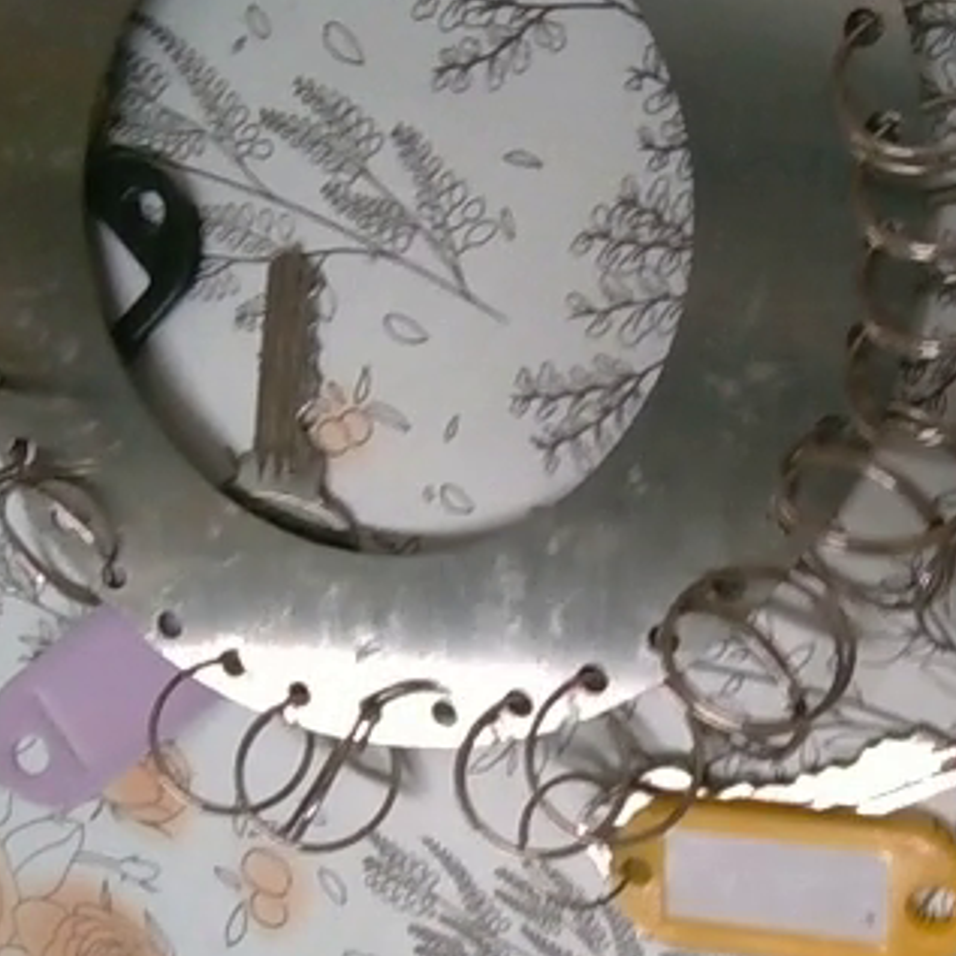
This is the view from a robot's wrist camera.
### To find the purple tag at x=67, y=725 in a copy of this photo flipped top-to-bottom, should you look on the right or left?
left

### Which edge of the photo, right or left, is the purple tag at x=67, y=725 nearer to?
left

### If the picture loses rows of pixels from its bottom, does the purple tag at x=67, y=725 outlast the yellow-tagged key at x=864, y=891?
yes

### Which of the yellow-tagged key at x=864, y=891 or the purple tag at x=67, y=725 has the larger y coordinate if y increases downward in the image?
the yellow-tagged key

